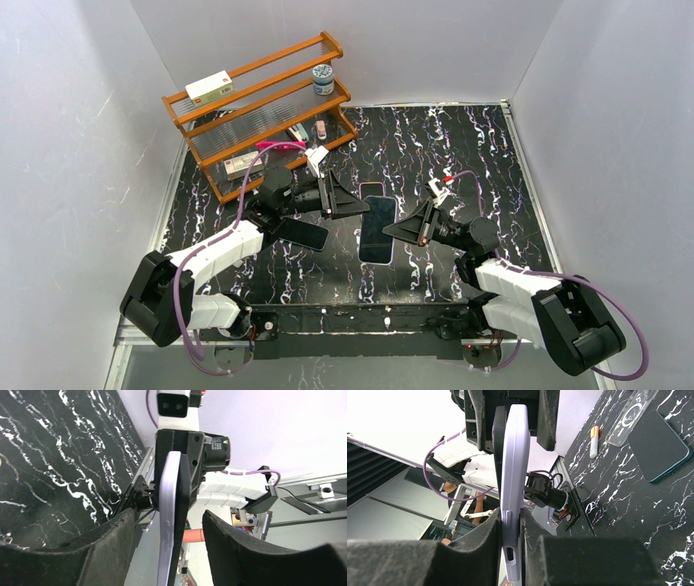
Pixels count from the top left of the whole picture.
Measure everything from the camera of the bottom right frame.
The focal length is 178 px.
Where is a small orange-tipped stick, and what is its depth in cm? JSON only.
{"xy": [593, 440], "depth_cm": 52.7}
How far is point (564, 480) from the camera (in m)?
0.638
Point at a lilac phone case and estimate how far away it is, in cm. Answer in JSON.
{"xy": [515, 468], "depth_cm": 9.2}
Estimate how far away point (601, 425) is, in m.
0.544
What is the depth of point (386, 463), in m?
3.132
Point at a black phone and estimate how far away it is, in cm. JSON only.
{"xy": [497, 447], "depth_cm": 11.3}
